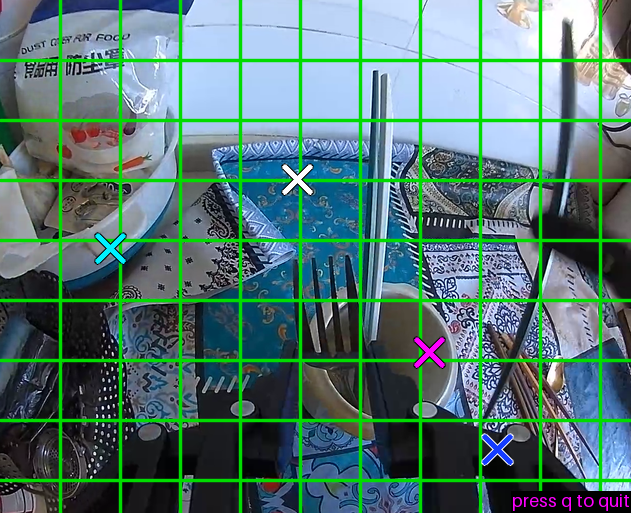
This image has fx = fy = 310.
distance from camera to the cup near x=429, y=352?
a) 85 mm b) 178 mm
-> b)
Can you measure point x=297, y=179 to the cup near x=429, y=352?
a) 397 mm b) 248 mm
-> b)
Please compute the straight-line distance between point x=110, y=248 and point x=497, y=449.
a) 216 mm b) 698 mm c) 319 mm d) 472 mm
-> a)
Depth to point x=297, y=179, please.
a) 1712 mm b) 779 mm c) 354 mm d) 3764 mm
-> c)
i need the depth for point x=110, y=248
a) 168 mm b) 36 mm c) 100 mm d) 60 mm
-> a)
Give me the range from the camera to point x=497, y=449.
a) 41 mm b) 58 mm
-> b)
